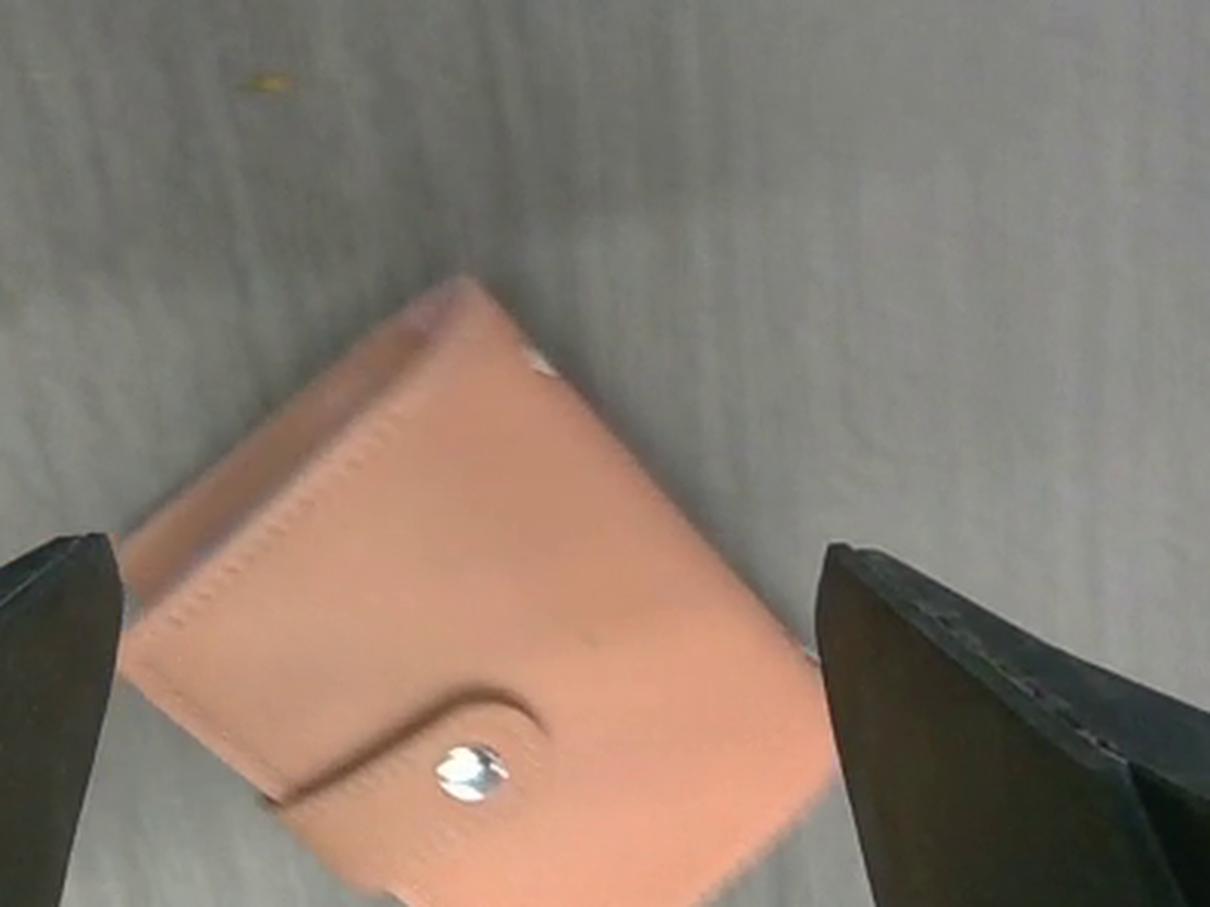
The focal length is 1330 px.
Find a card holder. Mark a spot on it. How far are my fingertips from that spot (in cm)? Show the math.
Where the fingertips would meet: at (458, 578), depth: about 14.9 cm
Card holder: at (454, 638), depth: about 20.3 cm
Forward = object depth - fingertip depth = 20.3 - 14.9 = 5.4 cm
Right of the fingertips: about -0.2 cm
Down from the fingertips: about 1.6 cm
Distance = sqrt(forward^2 + right^2 + down^2) = sqrt(5.4^2 + (-0.2)^2 + 1.6^2) = 5.6 cm
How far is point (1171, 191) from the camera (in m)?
0.231
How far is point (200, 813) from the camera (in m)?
0.222
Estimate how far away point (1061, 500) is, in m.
0.242
